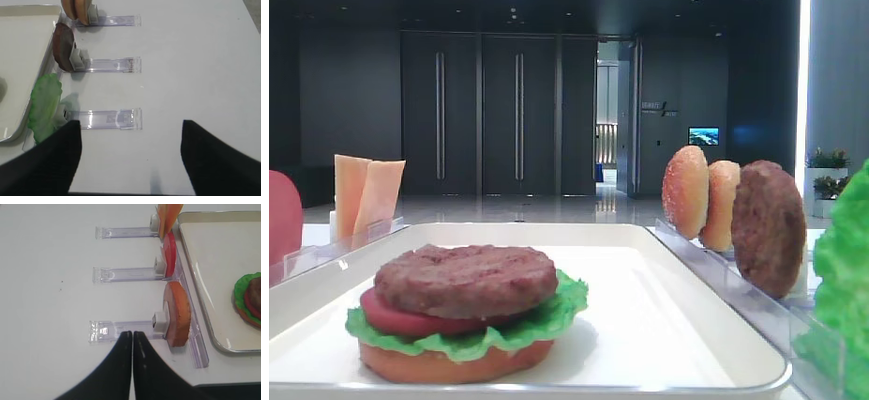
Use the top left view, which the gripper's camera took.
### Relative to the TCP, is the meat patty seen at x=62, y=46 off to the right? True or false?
false

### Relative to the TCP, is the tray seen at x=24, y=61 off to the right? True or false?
false

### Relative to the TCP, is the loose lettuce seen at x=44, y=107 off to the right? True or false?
false

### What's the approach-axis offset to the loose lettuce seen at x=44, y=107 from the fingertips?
Around 6.2 inches to go.

